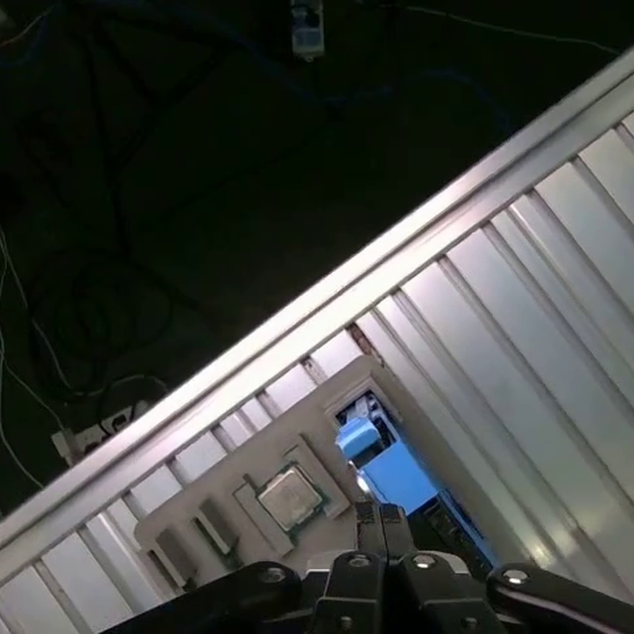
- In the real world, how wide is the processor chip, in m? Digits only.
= 0.034
